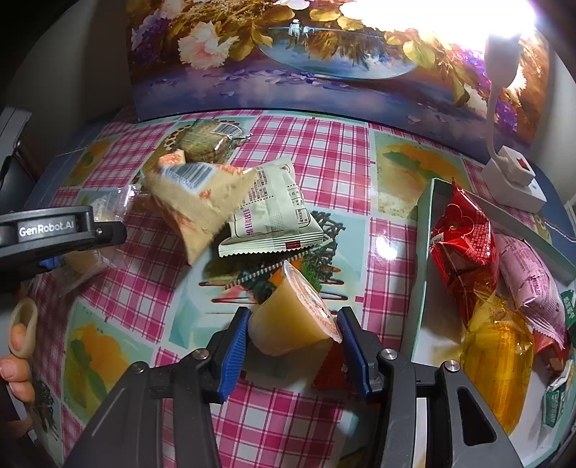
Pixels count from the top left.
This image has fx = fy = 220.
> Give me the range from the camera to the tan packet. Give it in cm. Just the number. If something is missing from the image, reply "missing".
11.8
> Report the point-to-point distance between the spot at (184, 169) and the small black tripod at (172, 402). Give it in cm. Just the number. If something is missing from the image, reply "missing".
missing
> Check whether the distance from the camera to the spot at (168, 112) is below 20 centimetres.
No
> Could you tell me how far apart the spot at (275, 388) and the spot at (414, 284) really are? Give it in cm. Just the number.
10.4
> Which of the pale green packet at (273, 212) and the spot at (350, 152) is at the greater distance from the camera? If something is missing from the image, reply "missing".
spot at (350, 152)
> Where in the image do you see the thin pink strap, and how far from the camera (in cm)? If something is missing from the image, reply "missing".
missing
